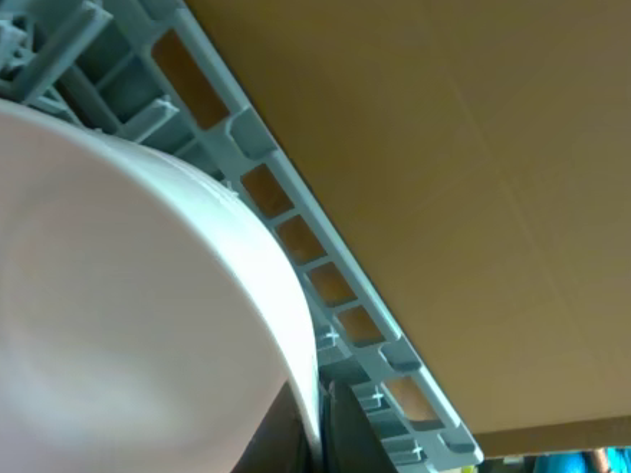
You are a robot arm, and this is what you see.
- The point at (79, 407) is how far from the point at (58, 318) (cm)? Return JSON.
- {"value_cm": 2.8}
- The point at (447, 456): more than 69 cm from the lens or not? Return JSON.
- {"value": false}
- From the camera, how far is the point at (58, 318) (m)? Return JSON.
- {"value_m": 0.139}
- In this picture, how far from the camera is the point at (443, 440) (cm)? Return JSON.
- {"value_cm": 38.1}
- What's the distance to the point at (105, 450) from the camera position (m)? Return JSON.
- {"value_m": 0.139}
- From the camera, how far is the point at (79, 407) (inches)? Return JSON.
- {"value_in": 5.6}
